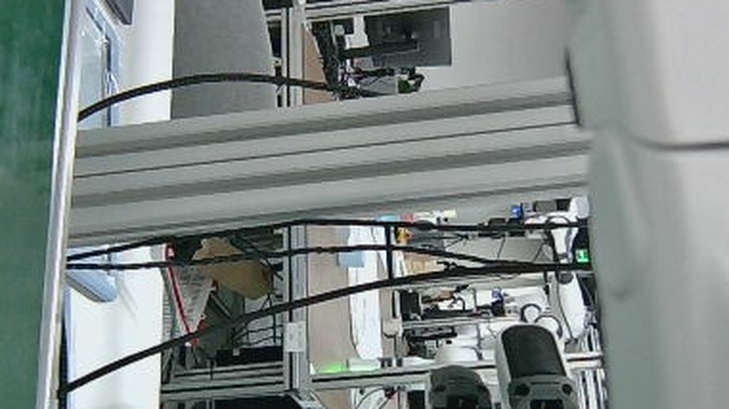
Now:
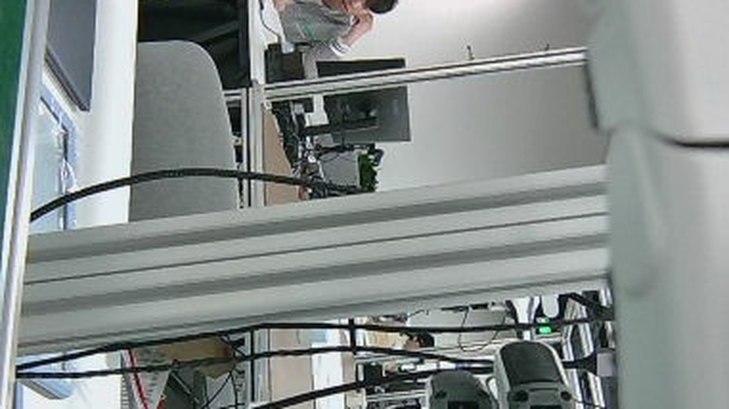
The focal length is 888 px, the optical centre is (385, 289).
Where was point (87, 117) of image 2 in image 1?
[129, 30]
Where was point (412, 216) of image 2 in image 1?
[446, 117]
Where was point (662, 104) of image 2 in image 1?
moved
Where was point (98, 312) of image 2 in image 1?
[141, 206]
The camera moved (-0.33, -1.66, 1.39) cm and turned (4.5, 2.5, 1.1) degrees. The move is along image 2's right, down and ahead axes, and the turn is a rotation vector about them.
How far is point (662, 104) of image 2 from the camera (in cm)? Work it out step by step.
Same point in image 1: it moved, so can't triangulate
Depth ≈ 7.5 cm
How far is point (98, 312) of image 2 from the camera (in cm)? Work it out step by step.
Same point in image 1: (141, 206)
Lens distortion: small
With the camera's turn undone = (141, 206) rotated by (-4.5, -2.5, -1.1) degrees = (99, 280)
Parallax in y = 280 - 312 = -32 px
Pixels from centre = 280 - 289 = -9 px
Depth = (focal length * move down - pixels from centre * move ahead) / parallax = (888 * (-1.66) - (-9) * 1.39) / (-32) = (-1474.08 - (-12.51)) / (-32) = -1461.57 / (-32) = 45.7 cm
